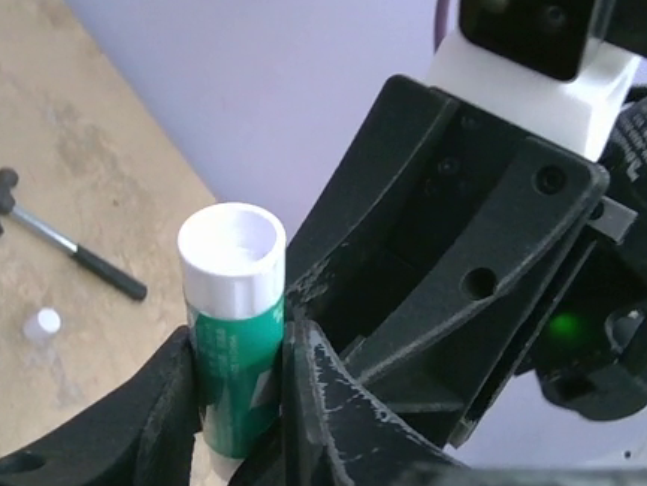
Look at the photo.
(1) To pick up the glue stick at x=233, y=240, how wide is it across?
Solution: 0.018 m
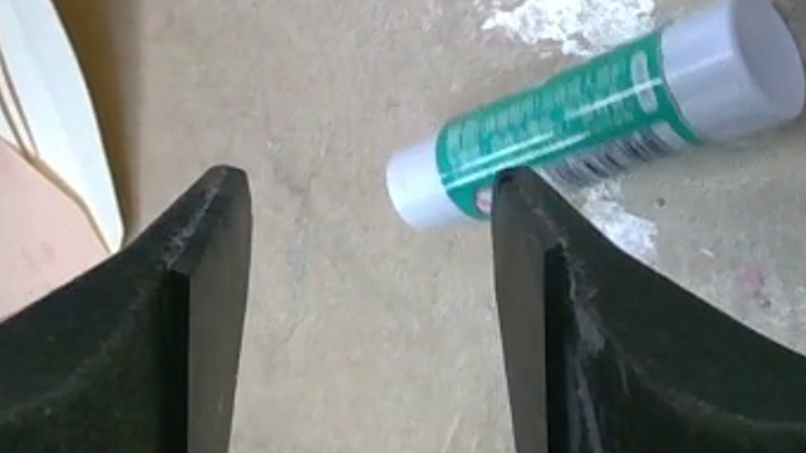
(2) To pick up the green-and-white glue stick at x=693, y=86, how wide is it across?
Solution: 0.018 m
